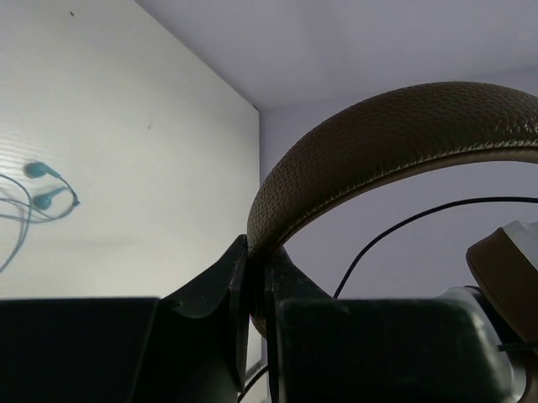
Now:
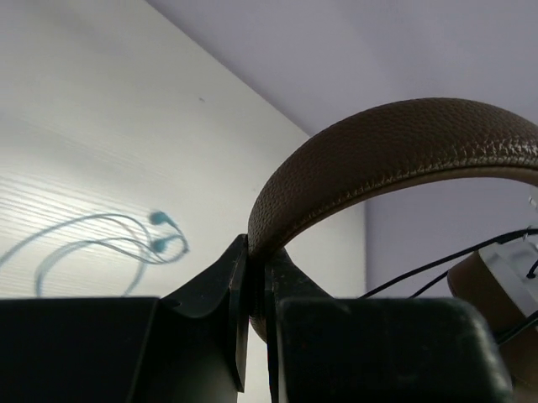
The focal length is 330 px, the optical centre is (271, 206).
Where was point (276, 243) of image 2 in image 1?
on the gripper
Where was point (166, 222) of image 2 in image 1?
[46, 174]
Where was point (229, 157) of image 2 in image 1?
[117, 90]
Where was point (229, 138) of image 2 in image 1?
[115, 66]
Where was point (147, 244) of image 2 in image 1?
[25, 202]
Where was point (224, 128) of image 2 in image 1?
[106, 53]
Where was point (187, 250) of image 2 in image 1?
[77, 203]
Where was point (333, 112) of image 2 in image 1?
[231, 40]
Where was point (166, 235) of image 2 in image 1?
[50, 188]
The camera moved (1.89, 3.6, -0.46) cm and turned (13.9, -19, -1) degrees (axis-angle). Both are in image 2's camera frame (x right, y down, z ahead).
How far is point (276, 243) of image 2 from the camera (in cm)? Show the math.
In image 1: it moves with the camera, so can't triangulate
Depth ≈ 10.4 cm
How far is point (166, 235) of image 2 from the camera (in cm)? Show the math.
In image 1: (50, 188)
Lens distortion: small
With the camera's turn undone = (50, 188) rotated by (-13.9, 19, 1) degrees = (182, 264)
Parallax in y = 264 - 235 = 29 px
Pixels from centre = 264 - 206 = 58 px
Depth = (focal length · move down - pixels from centre · move ahead) / parallax = (330 · 3.6 - 58 · (-0.46)) / 29 = (1188 - (-26.68)) / 29 = 1214.68 / 29 = 41.9 cm
